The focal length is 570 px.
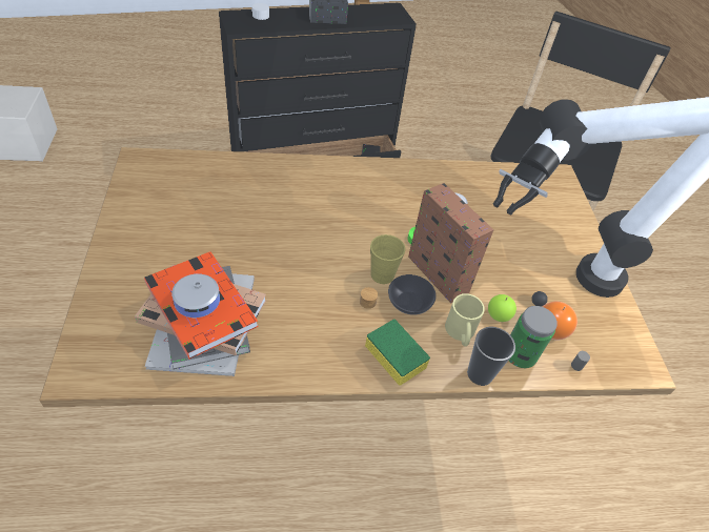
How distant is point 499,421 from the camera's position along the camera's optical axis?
6.264 ft

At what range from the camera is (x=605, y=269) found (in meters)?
1.28

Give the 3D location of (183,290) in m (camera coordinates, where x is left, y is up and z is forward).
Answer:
(0.319, -0.046, 1.084)

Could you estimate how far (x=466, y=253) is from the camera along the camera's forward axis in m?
1.14

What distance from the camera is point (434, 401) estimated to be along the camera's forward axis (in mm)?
1938

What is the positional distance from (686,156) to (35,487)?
184.2cm

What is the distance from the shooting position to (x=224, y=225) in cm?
135.3

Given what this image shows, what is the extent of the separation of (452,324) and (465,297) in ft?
0.21

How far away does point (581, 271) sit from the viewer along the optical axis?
1319mm

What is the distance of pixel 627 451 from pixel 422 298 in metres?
1.12

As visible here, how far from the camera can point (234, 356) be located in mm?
1112

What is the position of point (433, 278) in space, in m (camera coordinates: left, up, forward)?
(-0.178, -0.027, 1.278)

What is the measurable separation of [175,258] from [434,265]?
57.1cm

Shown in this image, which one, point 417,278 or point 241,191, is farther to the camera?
point 241,191

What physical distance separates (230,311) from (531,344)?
58.1 centimetres

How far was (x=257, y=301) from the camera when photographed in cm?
115.1

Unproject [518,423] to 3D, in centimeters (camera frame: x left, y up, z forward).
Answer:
(-55.0, -52.9, 191.0)

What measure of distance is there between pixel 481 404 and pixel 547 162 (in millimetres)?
1051

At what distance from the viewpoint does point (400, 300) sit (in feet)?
4.09
